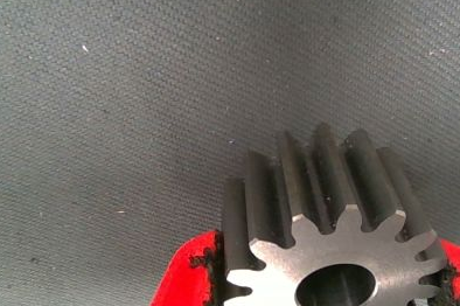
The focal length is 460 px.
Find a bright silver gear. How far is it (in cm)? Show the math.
Position in the image: (332, 245)
Edge pixels: (225, 263), (423, 215)
Size in pixels = √((423 - 225)² + (263 - 215)²) = 204 px
True size ≈ 3.5 cm
Distance from the camera = focal length × true size / size in pixels = 460 × 3.5 / 204 = 7.9 cm
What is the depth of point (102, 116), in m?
0.084
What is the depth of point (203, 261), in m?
0.084
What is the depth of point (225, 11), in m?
0.076
